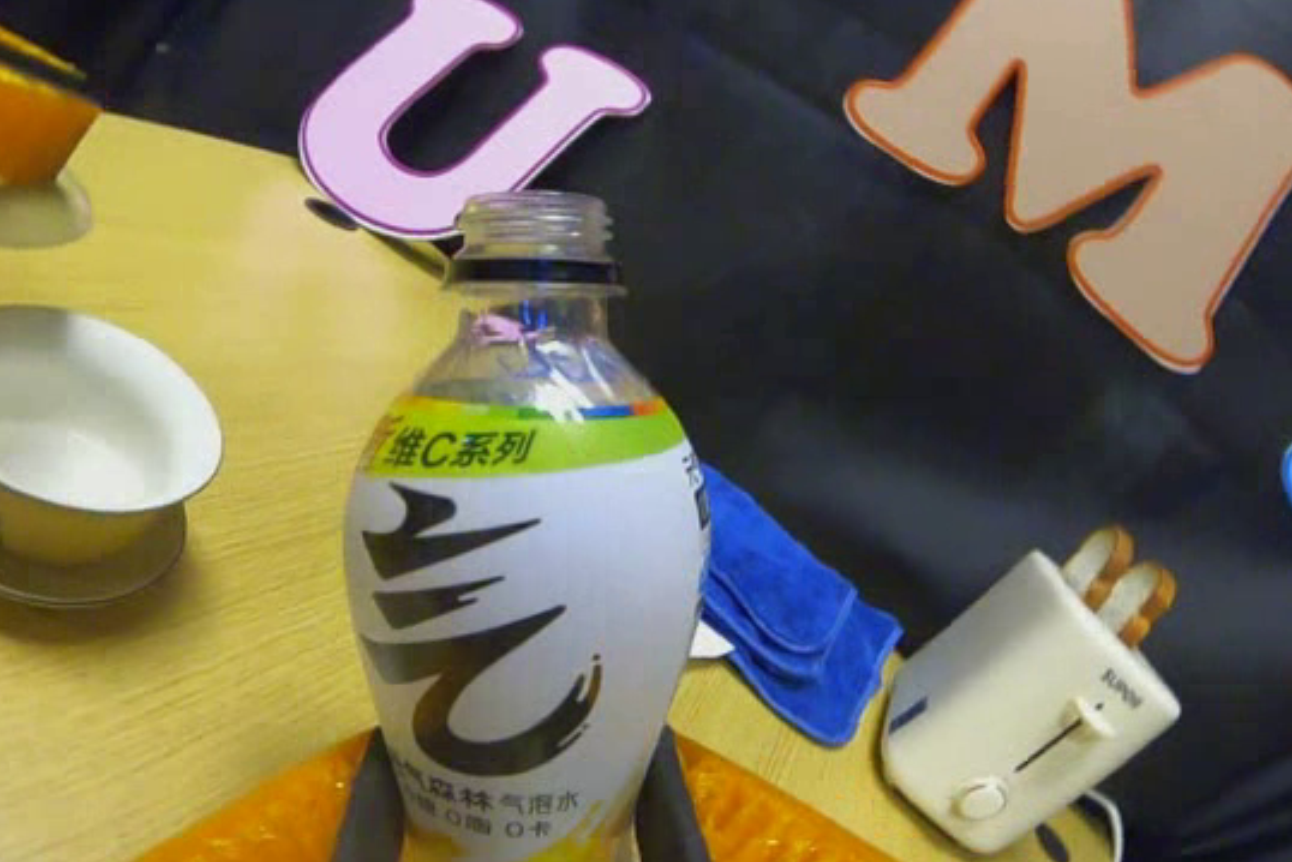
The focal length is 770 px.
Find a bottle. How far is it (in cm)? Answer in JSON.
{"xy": [522, 500], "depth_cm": 9.4}
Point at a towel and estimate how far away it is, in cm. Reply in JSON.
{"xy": [810, 632], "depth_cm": 46.0}
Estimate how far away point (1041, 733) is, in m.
0.320
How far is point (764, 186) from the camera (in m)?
0.620
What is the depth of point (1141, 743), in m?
0.289
